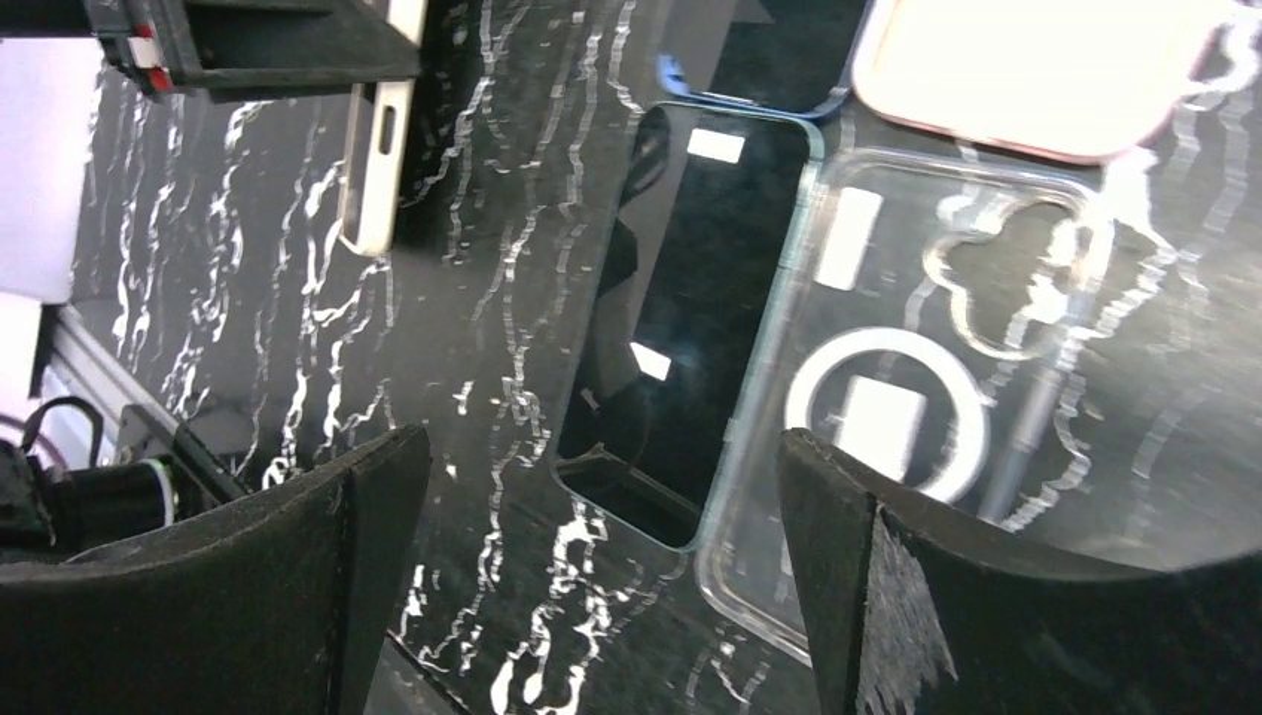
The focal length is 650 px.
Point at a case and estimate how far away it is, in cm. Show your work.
Location: (944, 276)
Edge pixels: (762, 360), (1033, 453)
Apparent size = √((1033 - 762)² + (453 - 360)²) = 287 px
Real size ≈ 8.0 cm
Distance from the camera = focal length · real size / apparent size = 650 · 8.0 / 287 = 18.1 cm
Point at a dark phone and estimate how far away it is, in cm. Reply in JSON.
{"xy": [755, 52], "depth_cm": 20.8}
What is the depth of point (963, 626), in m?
0.07
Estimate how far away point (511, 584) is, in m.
0.28
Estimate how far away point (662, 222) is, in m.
0.23
